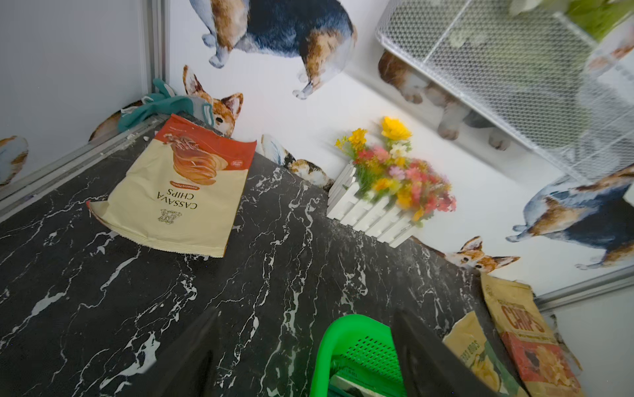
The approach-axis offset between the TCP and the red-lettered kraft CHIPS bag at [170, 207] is 26.1 cm.
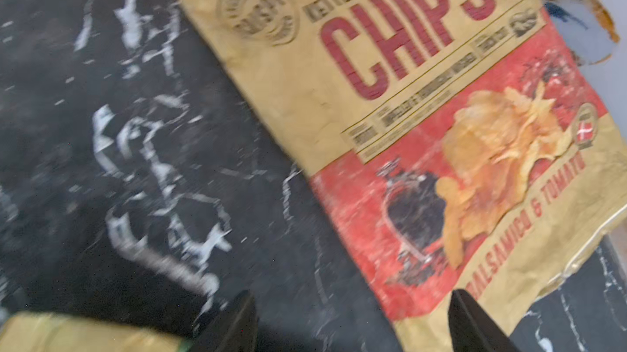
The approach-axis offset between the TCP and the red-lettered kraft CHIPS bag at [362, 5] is 13.6 cm.
